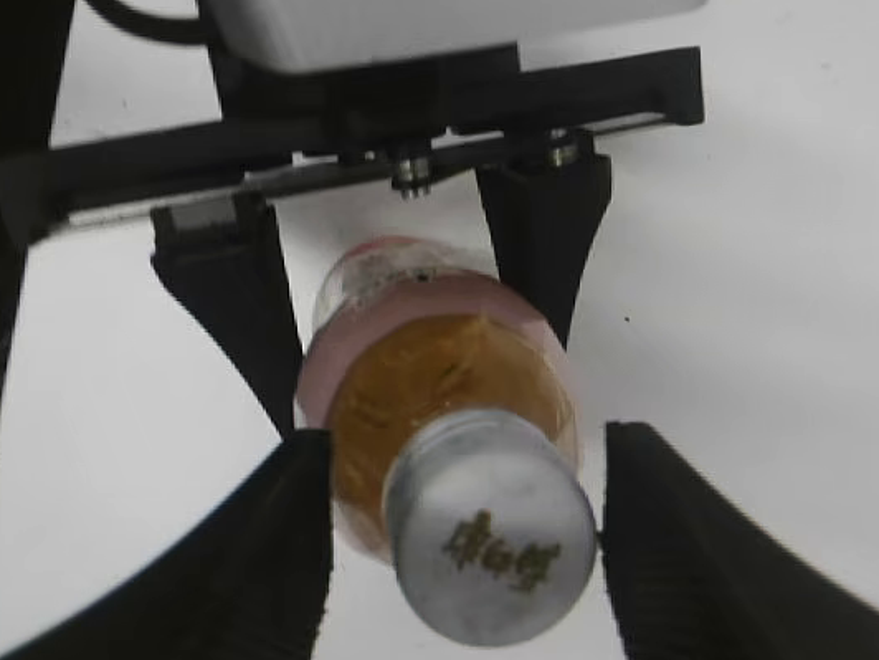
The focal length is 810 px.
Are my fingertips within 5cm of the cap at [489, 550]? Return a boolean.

True

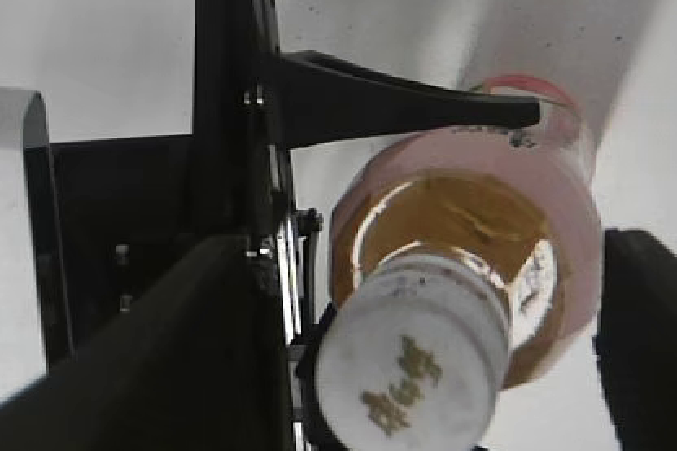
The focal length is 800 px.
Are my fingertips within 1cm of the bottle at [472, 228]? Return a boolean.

False

